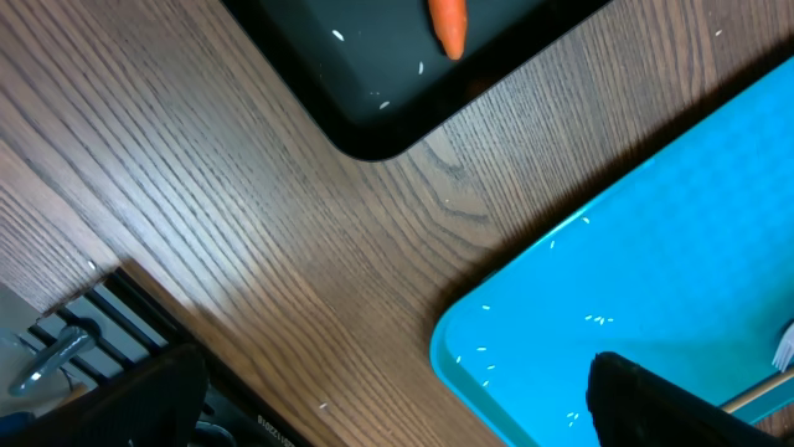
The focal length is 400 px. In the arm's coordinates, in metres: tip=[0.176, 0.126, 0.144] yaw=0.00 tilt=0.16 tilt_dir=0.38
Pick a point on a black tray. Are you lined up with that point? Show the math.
Black tray: pixel (345, 75)
Spot straight below the gripper: (358, 181)
Offset right in the image ≈ -0.005 m
Offset up in the image ≈ 0.058 m
Image right, in the arm's axes = (cos(yaw), sin(yaw)) = (cos(0.00), sin(0.00)) = (1.000, 0.000)
Image up, in the arm's axes = (-sin(yaw), cos(yaw)) = (0.000, 1.000)
Move = offset right × image right + offset up × image up = -0.005 × (1.000, 0.000) + 0.058 × (0.000, 1.000) = (-0.005, 0.058) m
New position = tip + move = (0.176, 0.126) + (-0.005, 0.058) = (0.171, 0.184) m
Length of the move = √((-0.005)² + 0.058²) = 0.058 m
Lined up (within 0.02 m)? 0.058 ≥ 0.02, so no
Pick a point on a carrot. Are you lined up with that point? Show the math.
Carrot: pixel (450, 30)
Spot straight below the gripper: (358, 181)
Offset right in the image ≈ 0.046 m
Offset up in the image ≈ 0.079 m
Image right, in the arm's axes = (cos(yaw), sin(yaw)) = (cos(0.00), sin(0.00)) = (1.000, 0.000)
Image up, in the arm's axes = (-sin(yaw), cos(yaw)) = (0.000, 1.000)
Move = offset right × image right + offset up × image up = 0.046 × (1.000, 0.000) + 0.079 × (0.000, 1.000) = (0.046, 0.079) m
New position = tip + move = (0.176, 0.126) + (0.046, 0.079) = (0.222, 0.205) m
Length of the move = √(0.046² + 0.079²) = 0.091 m
Lined up (within 0.02 m)? 0.091 ≥ 0.02, so no
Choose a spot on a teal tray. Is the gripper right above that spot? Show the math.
Teal tray: pixel (665, 261)
Spot straight below the gripper: (358, 181)
Offset right in the image ≈ 0.218 m
Offset up in the image ≈ -0.067 m
Image right, in the arm's axes = (cos(yaw), sin(yaw)) = (cos(0.00), sin(0.00)) = (1.000, 0.000)
Image up, in the arm's axes = (-sin(yaw), cos(yaw)) = (0.000, 1.000)
Move = offset right × image right + offset up × image up = 0.218 × (1.000, 0.000) + (-0.067) × (0.000, 1.000) = (0.218, -0.067) m
New position = tip + move = (0.176, 0.126) + (0.218, -0.067) = (0.394, 0.059) m
Length of the move = √(0.218² + (-0.067)²) = 0.228 m
Lined up (within 0.02 m)? 0.228 ≥ 0.02, so no
